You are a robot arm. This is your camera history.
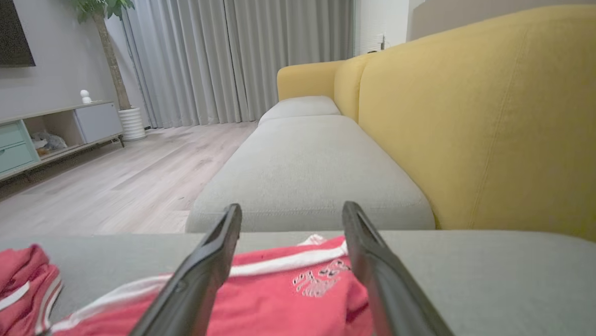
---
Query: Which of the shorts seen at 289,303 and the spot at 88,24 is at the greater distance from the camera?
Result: As for the shorts seen at 289,303 and the spot at 88,24, the farther away is the spot at 88,24.
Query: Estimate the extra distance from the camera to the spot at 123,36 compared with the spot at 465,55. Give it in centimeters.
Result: From the viewpoint, the spot at 123,36 is farther than the spot at 465,55 by approximately 278 centimeters.
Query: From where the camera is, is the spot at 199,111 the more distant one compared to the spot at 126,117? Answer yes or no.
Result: Yes
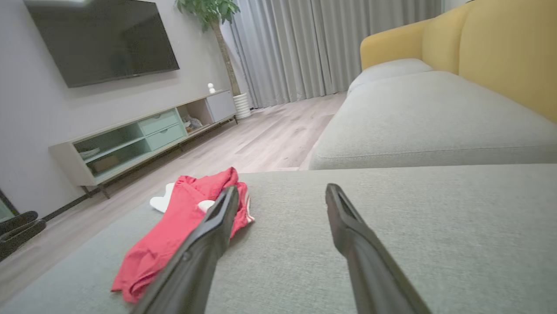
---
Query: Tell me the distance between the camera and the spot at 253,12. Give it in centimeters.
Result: The range from the camera to the spot at 253,12 is 354 centimeters.
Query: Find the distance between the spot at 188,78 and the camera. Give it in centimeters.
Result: From where the picture was taken, the spot at 188,78 is about 290 centimeters away.
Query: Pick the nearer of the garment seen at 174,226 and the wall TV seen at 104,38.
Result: Out of the garment seen at 174,226 and the wall TV seen at 104,38, closest to the camera is the garment.
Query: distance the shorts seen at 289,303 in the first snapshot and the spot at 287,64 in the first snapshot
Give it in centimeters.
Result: In the real scene, the shorts seen at 289,303 in the first snapshot and the spot at 287,64 in the first snapshot are separated by 354 centimeters, point to point.
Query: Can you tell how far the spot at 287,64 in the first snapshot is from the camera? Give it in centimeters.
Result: The estimated depth of the spot at 287,64 in the first snapshot from the camera is 344 centimeters.
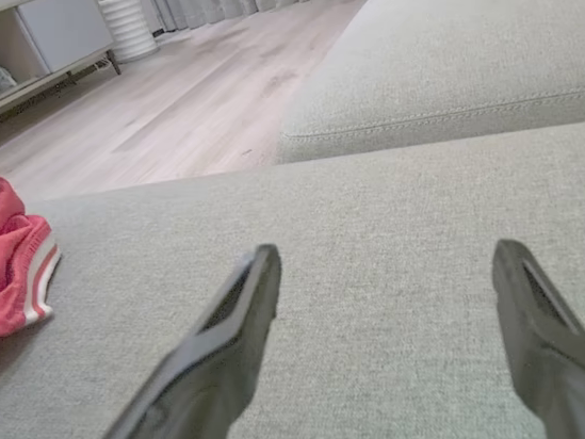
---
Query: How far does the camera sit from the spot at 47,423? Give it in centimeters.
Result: In camera coordinates, the spot at 47,423 has a depth of 23 centimeters.
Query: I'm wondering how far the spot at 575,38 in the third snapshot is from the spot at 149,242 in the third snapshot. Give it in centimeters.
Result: Measured in 3D, the distance from the spot at 149,242 in the third snapshot to the spot at 575,38 in the third snapshot is 44 centimeters.
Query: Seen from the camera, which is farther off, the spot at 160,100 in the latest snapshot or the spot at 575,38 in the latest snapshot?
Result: Given the spot at 160,100 in the latest snapshot and the spot at 575,38 in the latest snapshot, the farther one from the lens is the spot at 160,100 in the latest snapshot.
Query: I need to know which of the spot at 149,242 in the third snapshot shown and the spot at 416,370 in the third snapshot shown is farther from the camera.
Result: Out of the spot at 149,242 in the third snapshot shown and the spot at 416,370 in the third snapshot shown, the one further from the camera is the spot at 149,242 in the third snapshot shown.
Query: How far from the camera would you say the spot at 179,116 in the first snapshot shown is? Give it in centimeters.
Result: The z-distance from the camera to the spot at 179,116 in the first snapshot shown is 367 centimeters.
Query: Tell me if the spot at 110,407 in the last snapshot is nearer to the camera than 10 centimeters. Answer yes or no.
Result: No
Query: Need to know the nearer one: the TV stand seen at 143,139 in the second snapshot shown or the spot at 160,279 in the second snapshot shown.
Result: When the TV stand seen at 143,139 in the second snapshot shown and the spot at 160,279 in the second snapshot shown are compared by distance to the camera, the closer is the spot at 160,279 in the second snapshot shown.
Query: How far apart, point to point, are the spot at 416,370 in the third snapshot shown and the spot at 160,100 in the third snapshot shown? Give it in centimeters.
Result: The estimated distance from the spot at 160,100 in the third snapshot shown to the spot at 416,370 in the third snapshot shown is 228 centimeters.
